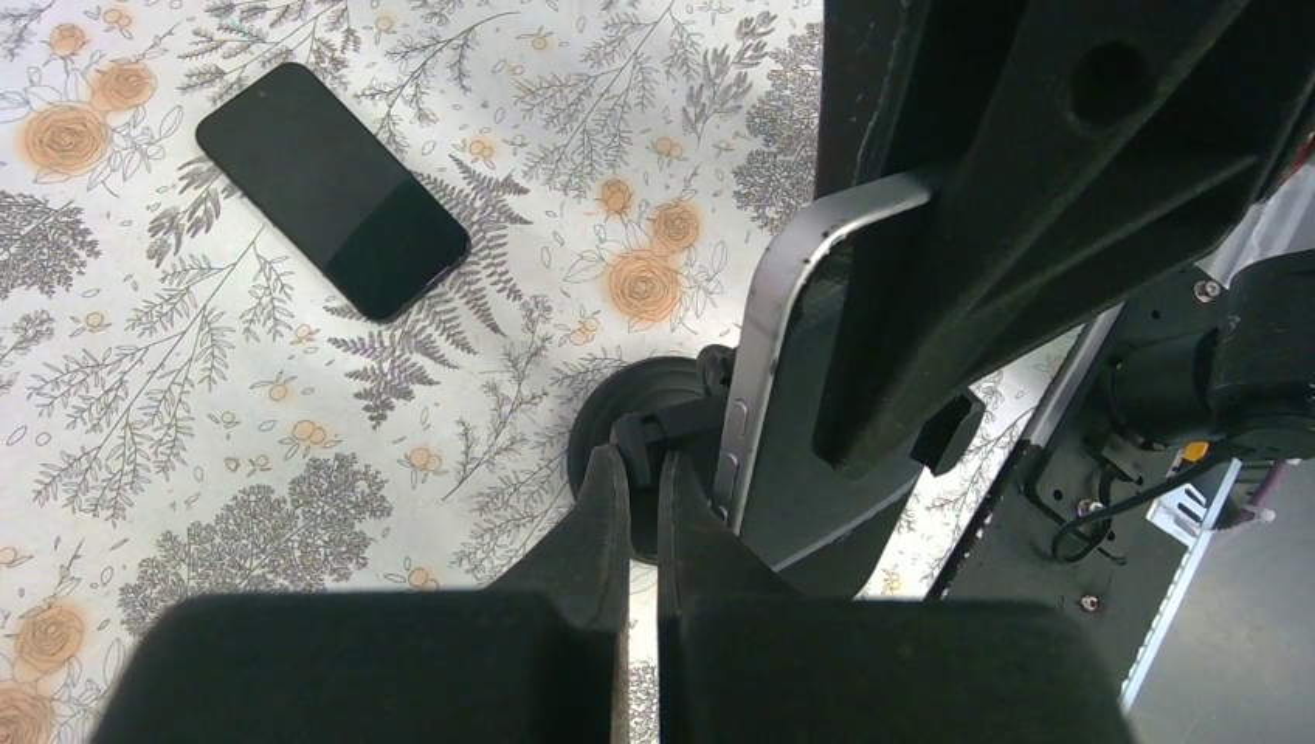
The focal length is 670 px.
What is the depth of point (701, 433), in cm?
14.6
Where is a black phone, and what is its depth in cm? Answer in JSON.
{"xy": [321, 177], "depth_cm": 35.7}
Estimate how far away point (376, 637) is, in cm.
3.3
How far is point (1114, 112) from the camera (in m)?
0.07
